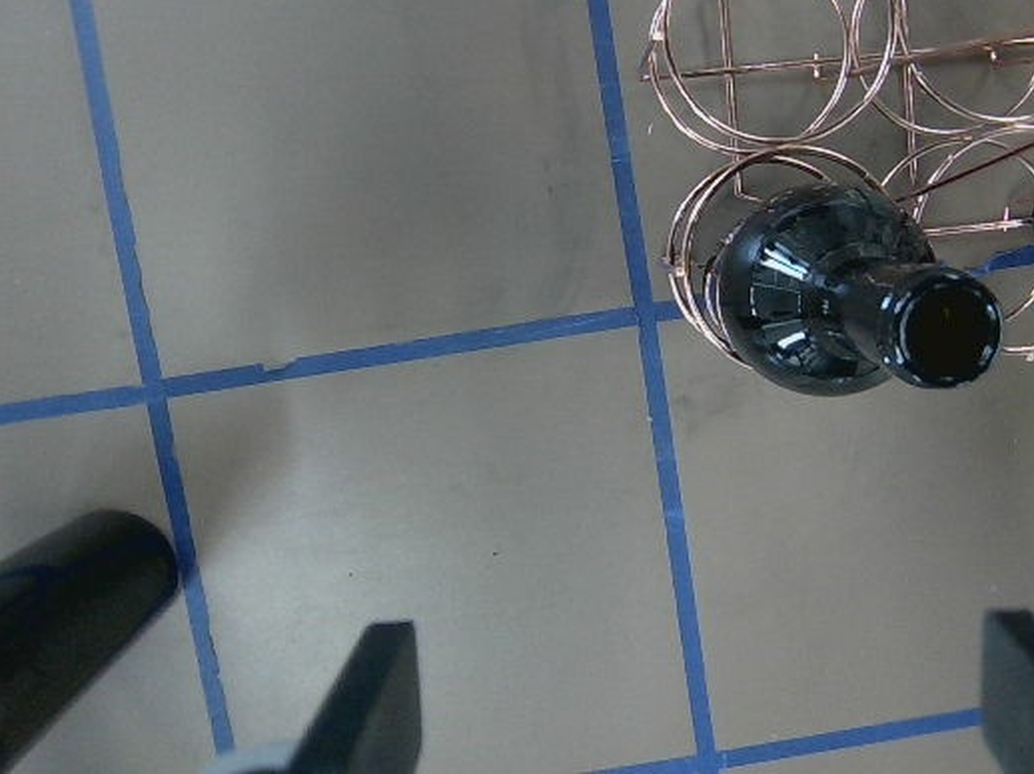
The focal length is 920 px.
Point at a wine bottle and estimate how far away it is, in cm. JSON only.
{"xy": [831, 296], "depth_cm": 26.2}
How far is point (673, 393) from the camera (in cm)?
46.2
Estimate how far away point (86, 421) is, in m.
0.454
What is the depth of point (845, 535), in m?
0.473
